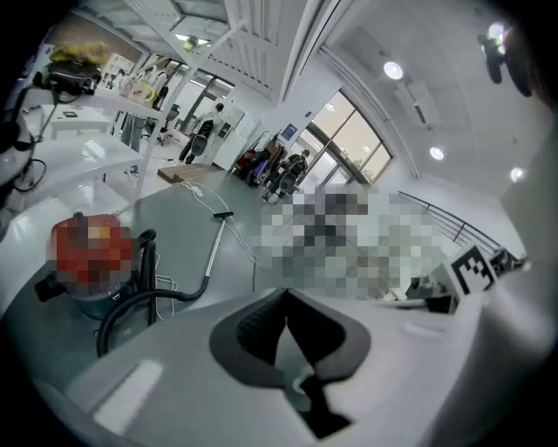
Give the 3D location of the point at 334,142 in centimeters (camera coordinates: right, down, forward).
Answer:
(183.3, -287.2, 411.1)

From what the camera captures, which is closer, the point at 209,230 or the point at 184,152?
the point at 209,230

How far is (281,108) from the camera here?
10.622 feet

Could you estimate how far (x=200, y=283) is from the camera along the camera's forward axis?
0.741 metres

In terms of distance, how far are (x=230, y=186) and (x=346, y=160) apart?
4268 mm

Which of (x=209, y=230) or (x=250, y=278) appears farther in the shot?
(x=209, y=230)

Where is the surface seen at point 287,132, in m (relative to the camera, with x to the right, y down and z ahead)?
(0.127, -2.780, 3.564)

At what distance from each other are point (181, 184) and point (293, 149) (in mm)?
3706

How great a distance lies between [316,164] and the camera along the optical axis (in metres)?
4.430

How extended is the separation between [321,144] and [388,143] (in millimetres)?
3052

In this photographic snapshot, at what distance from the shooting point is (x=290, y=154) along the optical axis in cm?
385.7

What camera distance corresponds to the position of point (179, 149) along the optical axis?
9.927ft

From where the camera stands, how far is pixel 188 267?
76.8cm

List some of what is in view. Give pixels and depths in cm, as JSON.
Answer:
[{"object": "black floor nozzle", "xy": [223, 214], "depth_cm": 145.5}]

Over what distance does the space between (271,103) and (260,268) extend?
4452 millimetres

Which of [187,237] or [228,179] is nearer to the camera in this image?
[187,237]

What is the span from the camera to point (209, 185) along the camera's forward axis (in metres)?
1.956

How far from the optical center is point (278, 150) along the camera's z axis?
3.482 m
